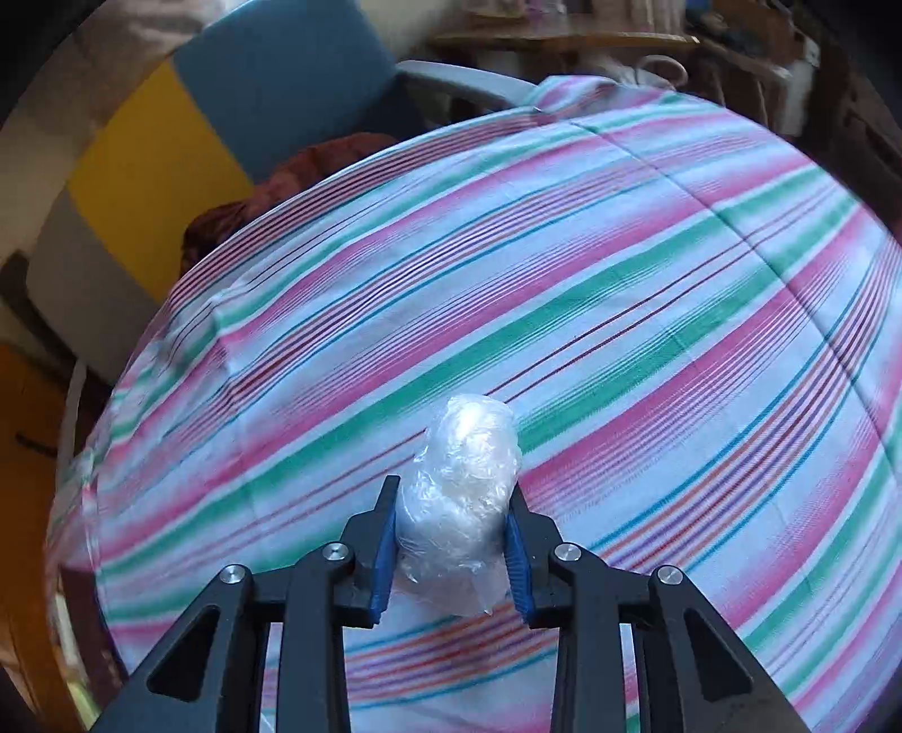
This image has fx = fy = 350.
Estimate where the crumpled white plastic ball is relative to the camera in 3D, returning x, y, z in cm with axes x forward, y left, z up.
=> (9.5, -0.3, -2.9)
